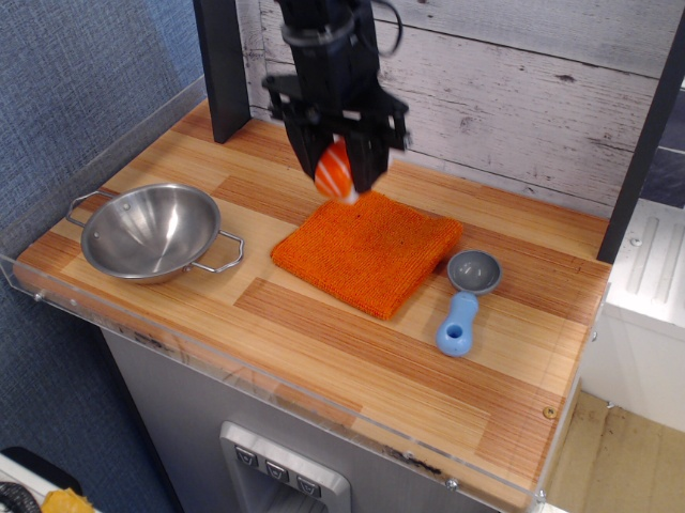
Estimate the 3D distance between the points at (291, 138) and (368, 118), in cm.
5.9
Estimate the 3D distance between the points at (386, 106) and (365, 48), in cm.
3.9
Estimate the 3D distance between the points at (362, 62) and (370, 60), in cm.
1.0
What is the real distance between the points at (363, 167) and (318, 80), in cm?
5.9
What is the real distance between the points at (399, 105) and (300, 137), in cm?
7.3
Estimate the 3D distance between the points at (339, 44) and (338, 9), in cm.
1.9
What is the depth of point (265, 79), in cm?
41.1
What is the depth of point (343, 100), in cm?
37.9
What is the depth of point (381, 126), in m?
0.390
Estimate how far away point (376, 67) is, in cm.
39.8
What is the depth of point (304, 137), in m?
0.414
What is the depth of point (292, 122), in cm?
40.6
